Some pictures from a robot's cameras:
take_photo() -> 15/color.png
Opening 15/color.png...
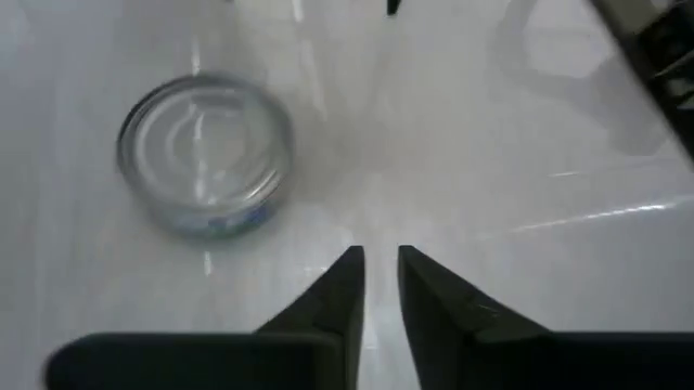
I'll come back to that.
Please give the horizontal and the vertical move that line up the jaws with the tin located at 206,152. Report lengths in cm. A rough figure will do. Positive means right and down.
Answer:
-8, -2
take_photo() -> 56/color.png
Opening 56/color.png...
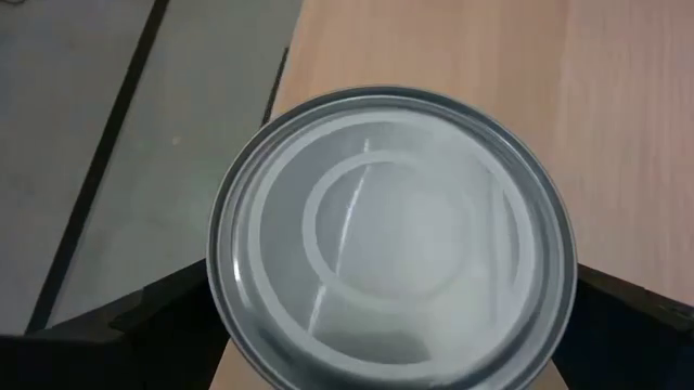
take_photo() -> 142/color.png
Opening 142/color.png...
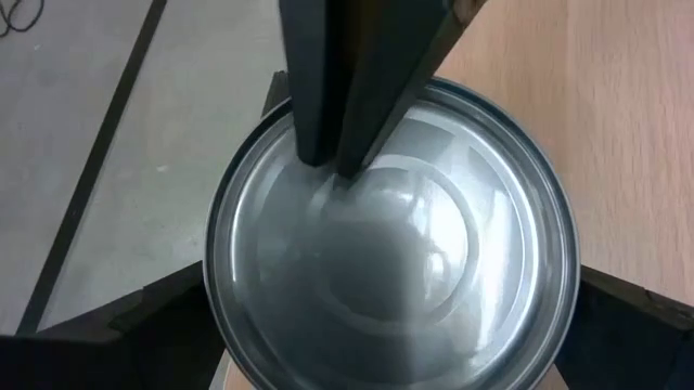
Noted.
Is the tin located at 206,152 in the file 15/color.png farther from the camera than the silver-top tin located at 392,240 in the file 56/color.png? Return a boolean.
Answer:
true
